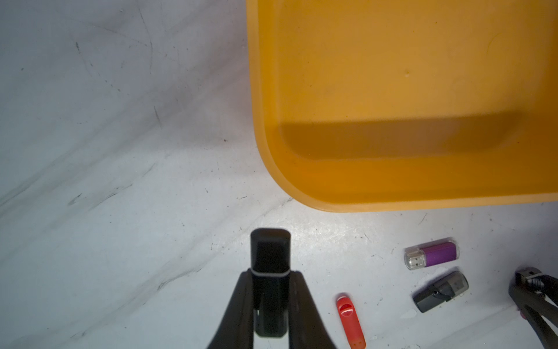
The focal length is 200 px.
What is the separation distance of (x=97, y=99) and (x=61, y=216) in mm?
108

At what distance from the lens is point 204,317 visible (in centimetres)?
20.5

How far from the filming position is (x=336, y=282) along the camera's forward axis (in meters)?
0.201

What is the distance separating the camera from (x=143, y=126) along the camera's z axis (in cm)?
16.4

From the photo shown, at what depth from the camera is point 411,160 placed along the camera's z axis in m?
0.170

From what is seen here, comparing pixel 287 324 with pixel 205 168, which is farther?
pixel 205 168

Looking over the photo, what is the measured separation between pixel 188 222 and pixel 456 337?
12.44 inches

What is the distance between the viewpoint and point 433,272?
0.663ft

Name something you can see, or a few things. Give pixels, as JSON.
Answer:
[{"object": "black usb flash drive", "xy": [270, 259]}, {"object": "storage box", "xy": [302, 193]}]

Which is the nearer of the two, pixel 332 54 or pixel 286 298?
pixel 286 298

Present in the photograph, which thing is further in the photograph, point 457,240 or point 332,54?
point 457,240

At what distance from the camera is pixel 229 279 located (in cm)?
19.7

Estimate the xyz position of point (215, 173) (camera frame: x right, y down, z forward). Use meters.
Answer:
(-0.053, 0.001, 0.174)

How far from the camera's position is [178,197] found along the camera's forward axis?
17.8 centimetres

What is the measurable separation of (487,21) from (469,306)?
25.8 cm

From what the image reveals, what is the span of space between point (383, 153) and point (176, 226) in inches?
7.78

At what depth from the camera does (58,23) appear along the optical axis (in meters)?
0.147

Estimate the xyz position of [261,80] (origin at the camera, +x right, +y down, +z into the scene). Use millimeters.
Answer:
(-7, -43, 99)
